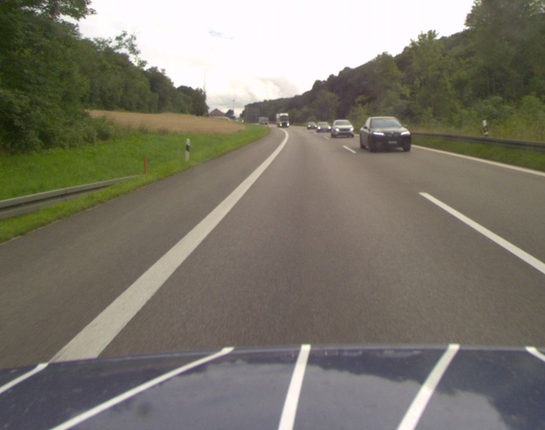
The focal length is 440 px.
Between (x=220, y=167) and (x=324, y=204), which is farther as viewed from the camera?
(x=220, y=167)

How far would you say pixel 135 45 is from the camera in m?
25.5

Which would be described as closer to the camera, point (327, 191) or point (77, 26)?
point (327, 191)

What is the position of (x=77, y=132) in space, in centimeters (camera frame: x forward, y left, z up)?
(1997, 863, 376)

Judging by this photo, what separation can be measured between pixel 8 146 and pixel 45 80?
102 inches

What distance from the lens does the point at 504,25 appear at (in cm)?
4719

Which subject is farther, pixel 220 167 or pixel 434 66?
pixel 434 66

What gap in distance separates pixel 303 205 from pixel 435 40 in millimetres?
71324

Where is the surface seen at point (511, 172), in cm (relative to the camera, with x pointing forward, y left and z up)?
(1214, -691, 120)

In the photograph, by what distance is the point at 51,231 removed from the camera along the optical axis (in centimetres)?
755

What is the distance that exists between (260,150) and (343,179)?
13.7 metres

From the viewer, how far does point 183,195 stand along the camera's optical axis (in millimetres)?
10633

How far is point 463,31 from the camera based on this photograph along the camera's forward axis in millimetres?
54334

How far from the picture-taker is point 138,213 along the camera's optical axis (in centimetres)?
876

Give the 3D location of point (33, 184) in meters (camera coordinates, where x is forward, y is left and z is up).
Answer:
(12.37, 6.34, 0.89)

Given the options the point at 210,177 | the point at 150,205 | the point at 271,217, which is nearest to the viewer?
the point at 271,217

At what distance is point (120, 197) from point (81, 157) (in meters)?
7.71

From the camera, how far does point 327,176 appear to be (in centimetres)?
1277

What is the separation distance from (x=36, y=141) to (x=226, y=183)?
343 inches

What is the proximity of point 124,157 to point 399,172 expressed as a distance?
34.6ft

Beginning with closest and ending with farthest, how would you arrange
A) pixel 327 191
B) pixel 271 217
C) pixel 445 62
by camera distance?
pixel 271 217, pixel 327 191, pixel 445 62

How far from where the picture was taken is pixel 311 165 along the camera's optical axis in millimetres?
16428

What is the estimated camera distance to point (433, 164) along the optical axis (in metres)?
14.8
